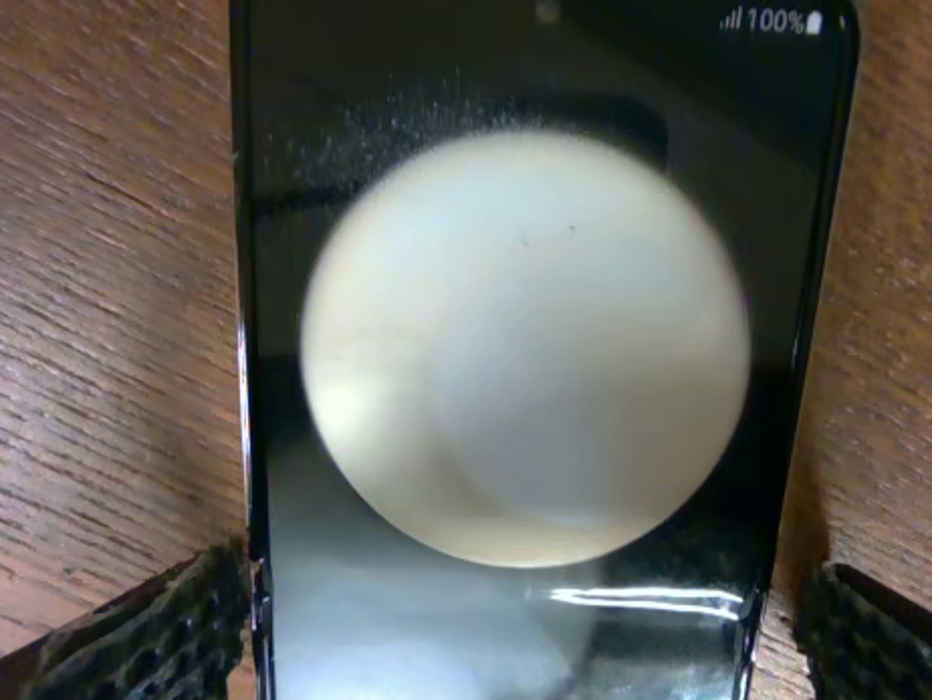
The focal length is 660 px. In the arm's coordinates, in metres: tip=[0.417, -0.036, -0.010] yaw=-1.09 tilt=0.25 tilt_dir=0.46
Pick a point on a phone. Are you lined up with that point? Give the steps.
Phone: at (406, 634)
Spot straight below the gripper: (530, 596)
Gap right in the picture ≈ -0.017 m
Gap up in the picture ≈ -0.004 m
Picture right, in the arm's axes = (cos(yaw), sin(yaw)) = (cos(-1.09), sin(-1.09)) = (0.462, -0.887)
Picture up, in the arm's axes = (-sin(yaw), cos(yaw)) = (0.887, 0.462)
Move = gap right × picture right + gap up × picture up = -0.017 × (0.462, -0.887) + (-0.004) × (0.887, 0.462) = (-0.011, 0.013) m
Goal = tip + move = (0.417, -0.036) + (-0.011, 0.013) = (0.406, -0.023) m
Length of the move = √((-0.011)² + 0.013²) = 0.017 m
Lined up (within 0.02 m)? 0.017 < 0.02, so yes
